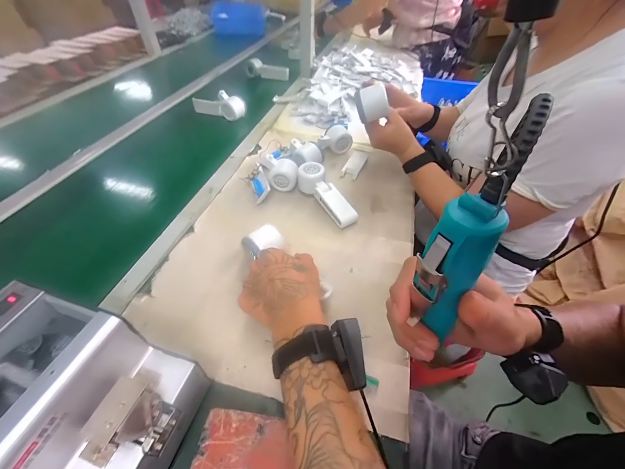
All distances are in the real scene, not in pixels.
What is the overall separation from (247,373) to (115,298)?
0.758 ft

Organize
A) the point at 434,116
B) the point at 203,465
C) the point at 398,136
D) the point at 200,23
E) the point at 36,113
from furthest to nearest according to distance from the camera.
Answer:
1. the point at 200,23
2. the point at 36,113
3. the point at 434,116
4. the point at 398,136
5. the point at 203,465

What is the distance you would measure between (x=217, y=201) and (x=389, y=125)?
1.205ft

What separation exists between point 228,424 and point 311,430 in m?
0.111

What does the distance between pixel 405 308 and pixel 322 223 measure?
34.5cm

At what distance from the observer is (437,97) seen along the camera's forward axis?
1.226 meters

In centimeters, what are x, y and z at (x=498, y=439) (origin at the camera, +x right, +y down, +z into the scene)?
(27.3, 30.1, 40.5)

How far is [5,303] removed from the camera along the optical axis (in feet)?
0.798

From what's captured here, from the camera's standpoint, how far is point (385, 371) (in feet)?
1.159

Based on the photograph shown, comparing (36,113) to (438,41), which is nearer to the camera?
(36,113)

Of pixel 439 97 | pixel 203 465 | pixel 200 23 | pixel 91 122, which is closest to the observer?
pixel 203 465

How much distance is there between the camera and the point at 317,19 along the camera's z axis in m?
1.173

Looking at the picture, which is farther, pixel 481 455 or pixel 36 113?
pixel 36 113

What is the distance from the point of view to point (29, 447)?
0.193 metres

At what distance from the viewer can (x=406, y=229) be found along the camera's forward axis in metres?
0.527

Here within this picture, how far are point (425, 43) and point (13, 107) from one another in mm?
1572

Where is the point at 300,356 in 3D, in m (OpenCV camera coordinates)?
(-0.011, 0.113, 0.256)

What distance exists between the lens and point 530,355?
0.881ft

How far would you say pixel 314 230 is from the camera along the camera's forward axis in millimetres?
527

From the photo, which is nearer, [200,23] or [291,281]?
[291,281]

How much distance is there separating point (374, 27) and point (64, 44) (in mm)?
1356

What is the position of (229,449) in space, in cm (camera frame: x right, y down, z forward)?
(-8.0, 20.8, 26.7)

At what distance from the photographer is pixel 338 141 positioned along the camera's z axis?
656mm
